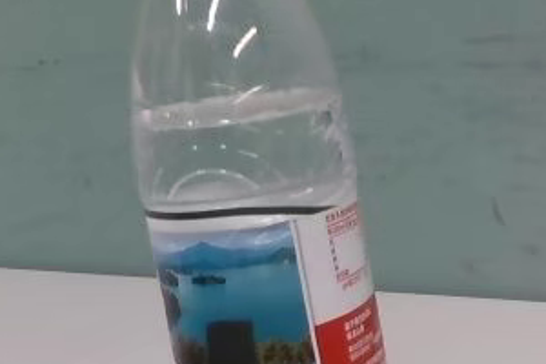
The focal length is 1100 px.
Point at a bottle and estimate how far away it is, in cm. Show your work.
Position in the image: (244, 162)
Opposite edges: (137, 175), (350, 140)
Apparent size = sqrt((350 - 137)**2 + (175 - 140)**2) = 216 px
True size ~ 6.2 cm
Distance from the camera = focal length * true size / apparent size = 1100 * 6.2 / 216 = 31.6 cm
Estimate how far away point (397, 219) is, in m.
0.631
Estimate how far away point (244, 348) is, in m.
0.164
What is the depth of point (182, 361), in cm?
31.9
